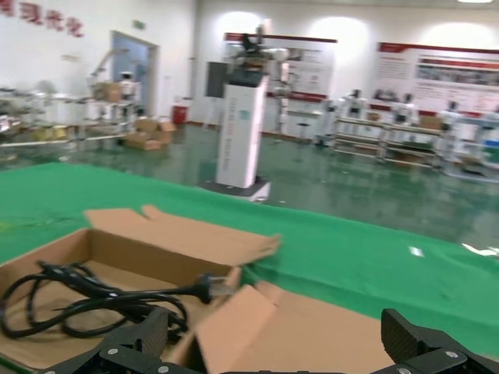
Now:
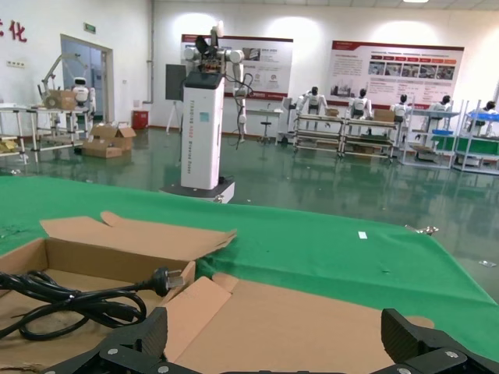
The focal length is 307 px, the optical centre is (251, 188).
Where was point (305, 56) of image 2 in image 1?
[349, 58]
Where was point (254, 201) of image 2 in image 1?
[288, 203]
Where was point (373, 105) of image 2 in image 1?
[419, 111]
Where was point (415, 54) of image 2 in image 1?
[468, 58]
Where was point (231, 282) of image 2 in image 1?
[275, 293]
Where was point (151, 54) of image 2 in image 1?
[195, 51]
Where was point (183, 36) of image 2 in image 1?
[227, 34]
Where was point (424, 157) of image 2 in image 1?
[471, 169]
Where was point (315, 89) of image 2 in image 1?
[357, 92]
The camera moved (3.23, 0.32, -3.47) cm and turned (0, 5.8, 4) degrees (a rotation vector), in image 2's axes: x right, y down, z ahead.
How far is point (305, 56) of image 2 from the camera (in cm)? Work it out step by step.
In image 1: (349, 58)
Lens distortion: small
Without the rotation = (349, 58) rotated by (0, -5.8, -4) degrees = (307, 56)
Shift in x = 307 - 305 = 2 px, too small to triangulate
Depth by eye ≈ 621.2 cm
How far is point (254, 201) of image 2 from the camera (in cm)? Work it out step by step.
In image 1: (288, 203)
Lens distortion: small
Without the rotation = (288, 203) rotated by (0, -5.8, -4) degrees = (258, 201)
Shift in x = 258 - 254 = 4 px, too small to triangulate
Depth by eye ≈ 332.5 cm
